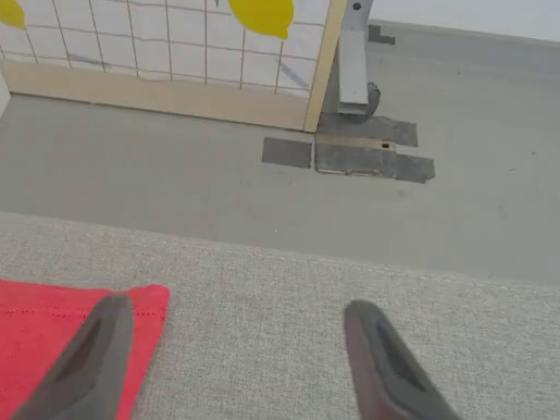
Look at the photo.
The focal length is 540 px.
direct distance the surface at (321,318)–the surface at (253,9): 505 mm
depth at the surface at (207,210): 719 mm
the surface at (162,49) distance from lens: 724 mm
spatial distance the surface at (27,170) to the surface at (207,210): 264 mm
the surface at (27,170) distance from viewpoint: 732 mm
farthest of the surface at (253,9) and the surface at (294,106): the surface at (294,106)
